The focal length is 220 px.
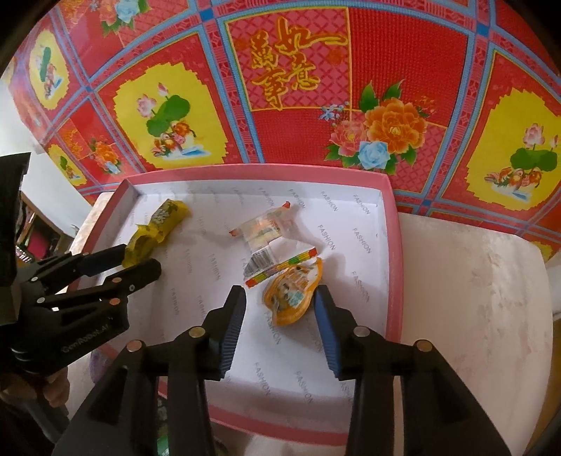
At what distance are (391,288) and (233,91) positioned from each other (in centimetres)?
15.5

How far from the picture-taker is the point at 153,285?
0.518ft

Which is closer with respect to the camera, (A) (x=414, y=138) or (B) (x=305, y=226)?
(A) (x=414, y=138)

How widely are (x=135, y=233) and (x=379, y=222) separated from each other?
208 millimetres

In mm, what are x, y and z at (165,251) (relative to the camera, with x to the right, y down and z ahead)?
(-104, 15, 173)

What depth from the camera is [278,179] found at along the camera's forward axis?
17.2 centimetres

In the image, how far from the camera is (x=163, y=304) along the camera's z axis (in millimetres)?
147

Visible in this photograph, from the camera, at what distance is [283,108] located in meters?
0.119

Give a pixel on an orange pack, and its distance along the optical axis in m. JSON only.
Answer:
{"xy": [292, 294], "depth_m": 0.121}

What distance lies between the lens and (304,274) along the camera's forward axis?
5.03 inches

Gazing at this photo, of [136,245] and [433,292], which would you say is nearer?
[433,292]

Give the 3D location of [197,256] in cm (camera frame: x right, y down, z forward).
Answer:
(-6.8, 1.7, 16.6)

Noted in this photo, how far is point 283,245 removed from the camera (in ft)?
0.446

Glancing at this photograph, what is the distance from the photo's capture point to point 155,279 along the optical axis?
15.3 cm

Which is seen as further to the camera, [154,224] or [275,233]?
[154,224]

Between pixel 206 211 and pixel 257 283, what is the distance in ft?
0.290

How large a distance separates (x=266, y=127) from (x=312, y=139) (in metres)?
0.033

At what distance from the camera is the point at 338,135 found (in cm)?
12.7
